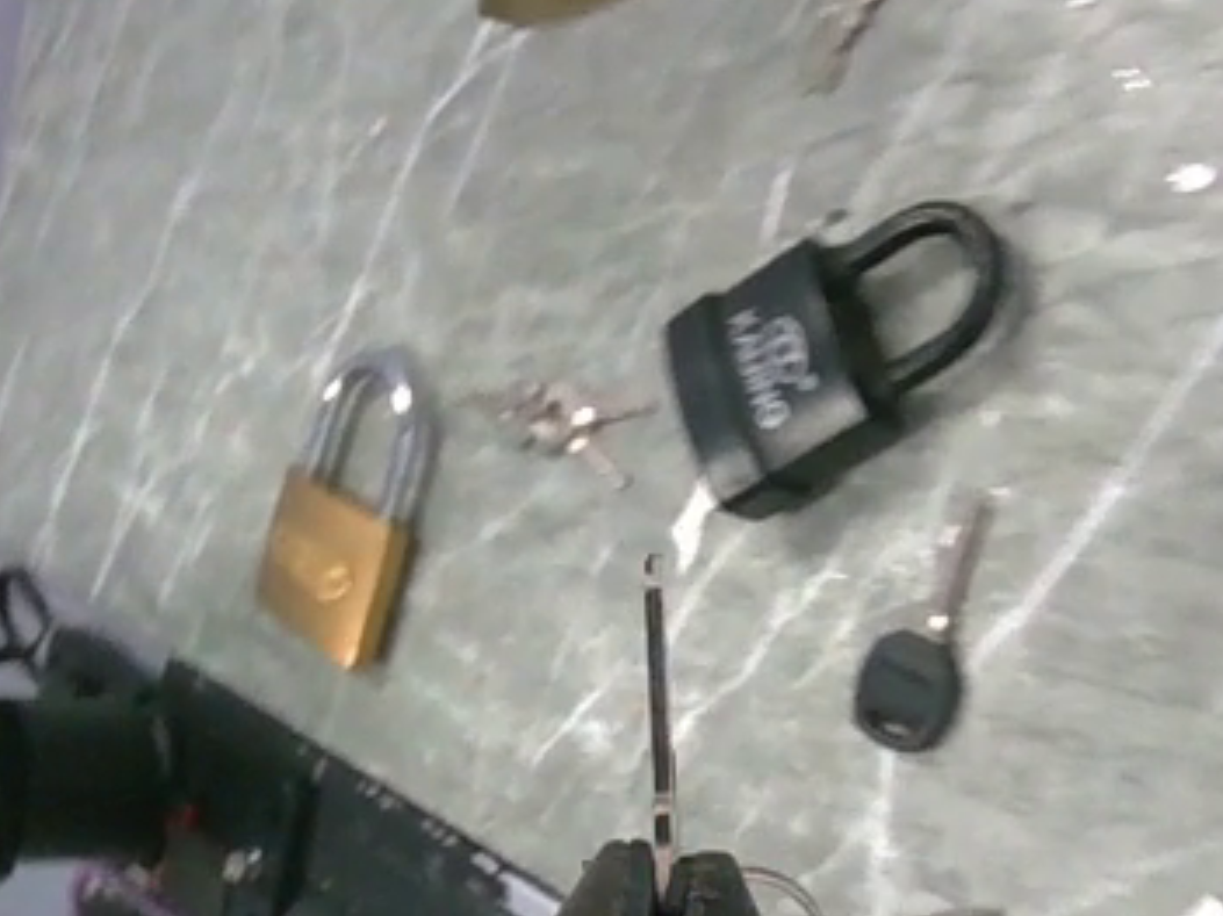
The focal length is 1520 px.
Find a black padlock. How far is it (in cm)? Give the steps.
Pixel: (785, 377)
Endpoints: (692, 436), (1008, 258)
Span in pixels = sqrt((1008 - 692)**2 + (436 - 258)**2) = 363 px
Real span ~ 8.8 cm
Distance from the camera = focal length * real span / span in pixels = 1520 * 8.8 / 363 = 36.8 cm
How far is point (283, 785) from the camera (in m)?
0.533
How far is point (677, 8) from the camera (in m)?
0.430
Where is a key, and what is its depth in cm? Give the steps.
Pixel: (907, 694)
Endpoints: (896, 746), (950, 530)
Span in pixels = sqrt((950 - 896)**2 + (746 - 530)**2) = 223 px
Real span ~ 5.4 cm
Distance from the camera = focal length * real span / span in pixels = 1520 * 5.4 / 223 = 36.8 cm
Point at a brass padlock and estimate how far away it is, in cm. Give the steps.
Pixel: (332, 572)
Endpoints: (310, 638), (400, 352)
Span in pixels = sqrt((400 - 310)**2 + (638 - 352)**2) = 300 px
Real span ~ 10.1 cm
Distance from the camera = focal length * real span / span in pixels = 1520 * 10.1 / 300 = 51.2 cm
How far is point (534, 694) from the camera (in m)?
0.460
